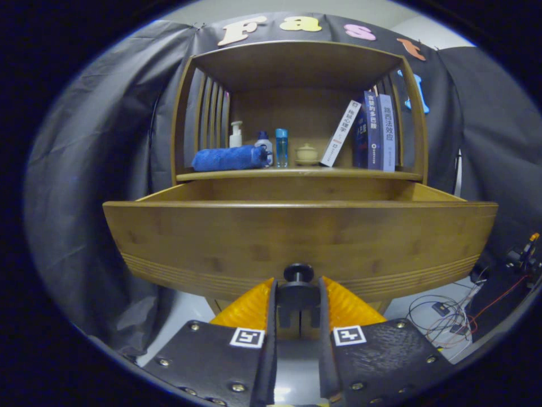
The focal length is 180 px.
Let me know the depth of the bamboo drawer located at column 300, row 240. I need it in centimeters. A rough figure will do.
around 14 centimeters
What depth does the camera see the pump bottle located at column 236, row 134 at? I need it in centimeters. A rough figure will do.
around 58 centimeters
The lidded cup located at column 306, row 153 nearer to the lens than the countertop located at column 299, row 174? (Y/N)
N
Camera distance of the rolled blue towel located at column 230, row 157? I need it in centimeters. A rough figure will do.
around 40 centimeters
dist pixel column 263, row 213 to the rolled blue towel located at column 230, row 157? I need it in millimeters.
around 296 millimeters
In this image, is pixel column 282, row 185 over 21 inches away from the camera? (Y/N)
N
